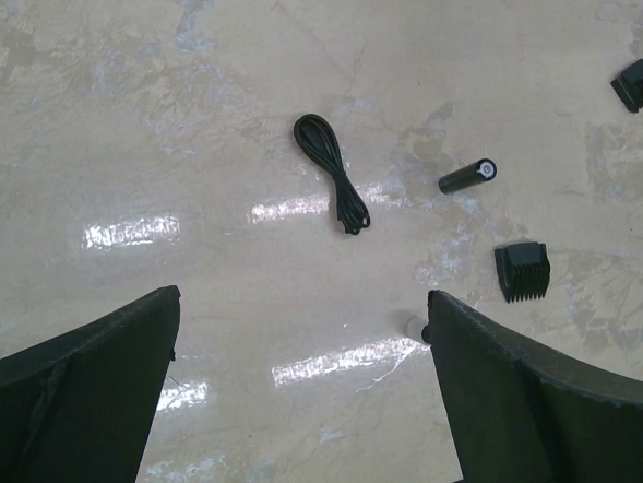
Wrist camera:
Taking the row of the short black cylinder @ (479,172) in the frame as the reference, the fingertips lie below it.
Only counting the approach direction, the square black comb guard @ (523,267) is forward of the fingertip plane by 14.7 cm.
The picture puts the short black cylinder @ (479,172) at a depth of 33.2 cm.
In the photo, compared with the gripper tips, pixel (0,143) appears higher.
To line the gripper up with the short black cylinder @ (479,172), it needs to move 13.0 cm right.
